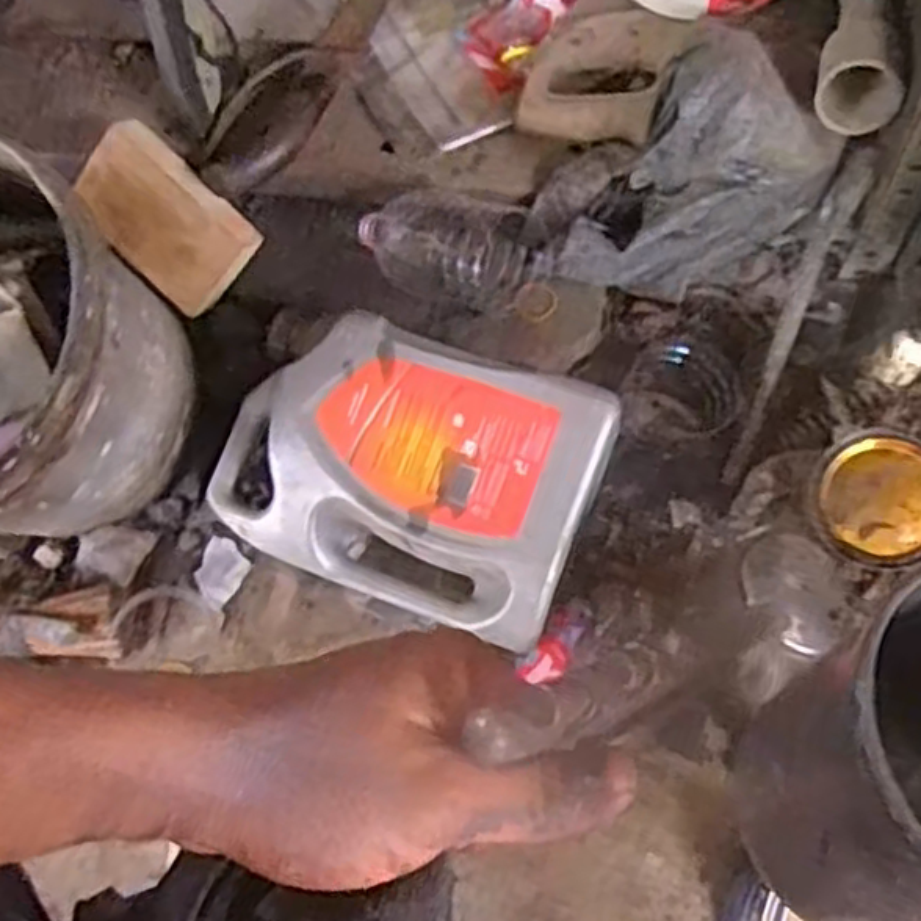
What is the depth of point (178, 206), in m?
0.78
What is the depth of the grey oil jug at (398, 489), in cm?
74.3
